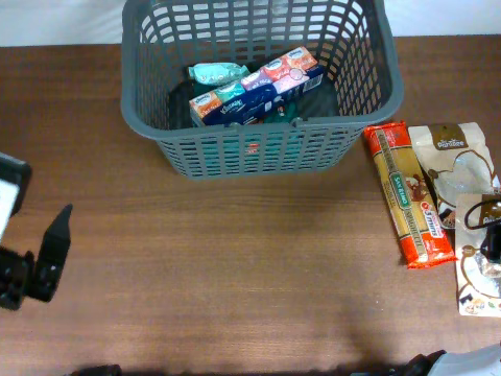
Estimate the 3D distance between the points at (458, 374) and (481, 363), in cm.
5.0
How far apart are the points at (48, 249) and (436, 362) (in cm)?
56.5
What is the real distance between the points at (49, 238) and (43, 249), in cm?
1.4
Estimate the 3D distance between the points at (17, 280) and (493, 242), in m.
0.747
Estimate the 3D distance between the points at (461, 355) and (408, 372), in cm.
10.0
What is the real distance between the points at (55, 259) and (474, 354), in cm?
52.5
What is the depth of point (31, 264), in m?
0.362
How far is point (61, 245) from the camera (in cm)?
37.5
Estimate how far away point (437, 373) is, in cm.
65.8
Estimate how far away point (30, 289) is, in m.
0.401
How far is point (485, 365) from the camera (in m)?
0.552
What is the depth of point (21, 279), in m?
0.361
